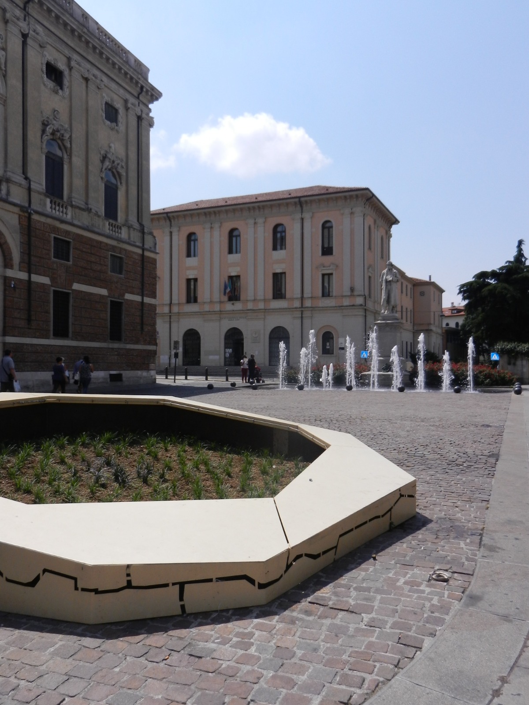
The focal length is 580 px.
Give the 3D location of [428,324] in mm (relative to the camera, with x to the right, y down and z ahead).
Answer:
(19786, -3382, 69875)

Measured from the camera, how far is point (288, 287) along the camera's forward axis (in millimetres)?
47906

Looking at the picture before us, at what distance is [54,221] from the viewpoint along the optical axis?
22125 mm

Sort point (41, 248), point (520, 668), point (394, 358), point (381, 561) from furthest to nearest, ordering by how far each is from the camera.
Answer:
1. point (394, 358)
2. point (41, 248)
3. point (381, 561)
4. point (520, 668)

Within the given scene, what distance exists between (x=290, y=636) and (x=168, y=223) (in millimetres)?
50870

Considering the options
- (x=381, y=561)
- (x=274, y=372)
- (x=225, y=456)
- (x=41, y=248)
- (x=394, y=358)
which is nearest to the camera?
(x=381, y=561)

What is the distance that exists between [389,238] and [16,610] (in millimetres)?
53679

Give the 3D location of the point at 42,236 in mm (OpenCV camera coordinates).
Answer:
(-8293, -4340, 21609)

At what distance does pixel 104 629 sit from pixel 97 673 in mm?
400

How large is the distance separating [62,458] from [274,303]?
136 ft

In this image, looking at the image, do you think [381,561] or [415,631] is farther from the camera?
[381,561]

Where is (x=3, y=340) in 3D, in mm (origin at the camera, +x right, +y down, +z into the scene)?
(-8989, -403, 19938)

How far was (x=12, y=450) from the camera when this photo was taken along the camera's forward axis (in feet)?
24.3

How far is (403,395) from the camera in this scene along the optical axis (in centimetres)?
2259

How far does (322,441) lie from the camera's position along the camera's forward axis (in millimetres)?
6594

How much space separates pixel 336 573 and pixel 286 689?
1.34 m

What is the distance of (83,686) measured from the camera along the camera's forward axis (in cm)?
246

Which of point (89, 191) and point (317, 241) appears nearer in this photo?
point (89, 191)

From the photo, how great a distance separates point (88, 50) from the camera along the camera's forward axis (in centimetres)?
2427

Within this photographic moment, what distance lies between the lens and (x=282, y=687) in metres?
2.47

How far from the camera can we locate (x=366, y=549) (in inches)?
167

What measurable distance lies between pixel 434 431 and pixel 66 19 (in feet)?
70.5

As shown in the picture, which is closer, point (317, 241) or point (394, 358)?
point (394, 358)
